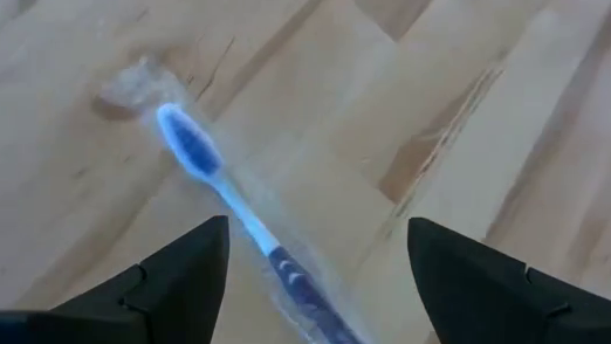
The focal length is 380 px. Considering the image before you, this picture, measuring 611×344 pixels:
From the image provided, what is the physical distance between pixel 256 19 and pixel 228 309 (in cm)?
11.6

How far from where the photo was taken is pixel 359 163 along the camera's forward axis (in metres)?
0.163

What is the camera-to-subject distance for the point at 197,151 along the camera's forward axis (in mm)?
141

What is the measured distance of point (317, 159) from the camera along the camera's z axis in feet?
0.515

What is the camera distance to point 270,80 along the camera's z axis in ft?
0.510

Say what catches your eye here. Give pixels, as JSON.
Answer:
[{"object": "clear wrapper", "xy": [245, 220]}]

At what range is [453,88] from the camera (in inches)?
7.36

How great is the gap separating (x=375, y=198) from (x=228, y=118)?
0.069 meters

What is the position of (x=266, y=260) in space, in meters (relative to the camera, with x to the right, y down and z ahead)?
(-0.015, 0.033, 0.143)

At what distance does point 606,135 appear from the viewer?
8.56 inches

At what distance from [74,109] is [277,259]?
0.092 m

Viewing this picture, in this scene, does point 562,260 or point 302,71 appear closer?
point 302,71

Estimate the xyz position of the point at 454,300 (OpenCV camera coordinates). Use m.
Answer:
(0.031, 0.027, 0.081)

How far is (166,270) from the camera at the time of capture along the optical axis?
2.73 inches

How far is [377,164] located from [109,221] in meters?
0.108

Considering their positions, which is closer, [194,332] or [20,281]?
[194,332]

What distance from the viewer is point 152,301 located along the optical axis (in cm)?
5.9

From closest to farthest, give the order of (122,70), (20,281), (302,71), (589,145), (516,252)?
(20,281) < (122,70) < (302,71) < (516,252) < (589,145)
